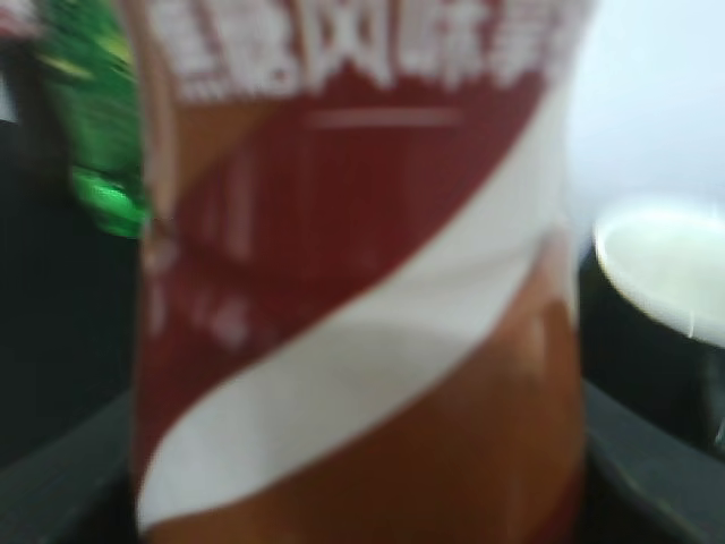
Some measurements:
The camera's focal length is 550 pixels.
| more remote of the point at (25,438) and the point at (57,226) | the point at (57,226) |
| camera range to the point at (28,257) | 14 in |
| lens-to-point at (110,117) distance | 14 in |
| the point at (124,172) z-depth | 15 in |
| the point at (124,172) ↔ the point at (28,257) distance | 3 in |
| the point at (105,340) z-depth | 12 in |
| depth at the point at (93,405) | 11 in |
